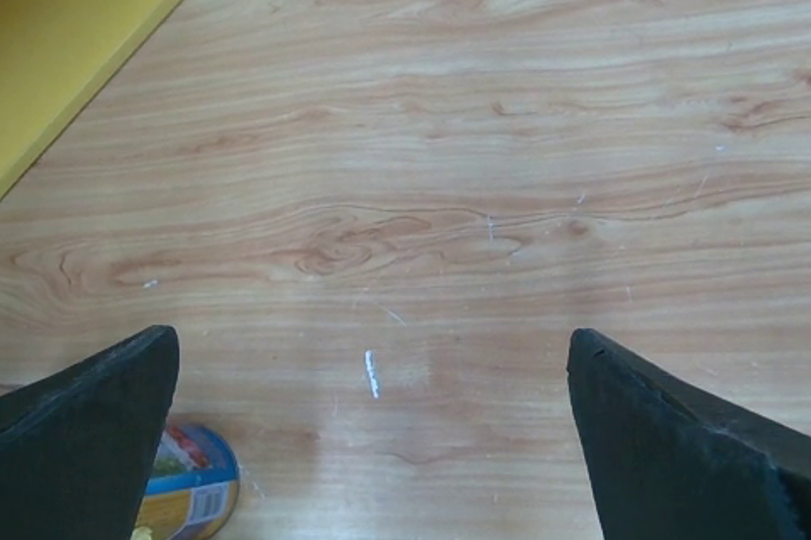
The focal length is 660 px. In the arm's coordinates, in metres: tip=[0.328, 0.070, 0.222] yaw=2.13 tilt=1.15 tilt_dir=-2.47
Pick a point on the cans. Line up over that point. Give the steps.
Cans: at (183, 483)
Where the gripper would land: (485, 401)
Error right in the image ≈ -0.138 m
Error up in the image ≈ -0.040 m
Image right, in the arm's axes = (cos(yaw), sin(yaw)) = (cos(2.13), sin(2.13)) = (-0.531, 0.848)
Image up, in the arm's axes = (-sin(yaw), cos(yaw)) = (-0.848, -0.531)
Move = error right × image right + error up × image up = -0.138 × (-0.531, 0.848) + (-0.040) × (-0.848, -0.531) = (0.107, -0.096) m
New position = tip + move = (0.328, 0.070) + (0.107, -0.096) = (0.435, -0.026) m
Length of the move = √(0.107² + (-0.096)²) = 0.144 m
Lined up already (within 0.02 m)? 0.144 ≥ 0.02, so no
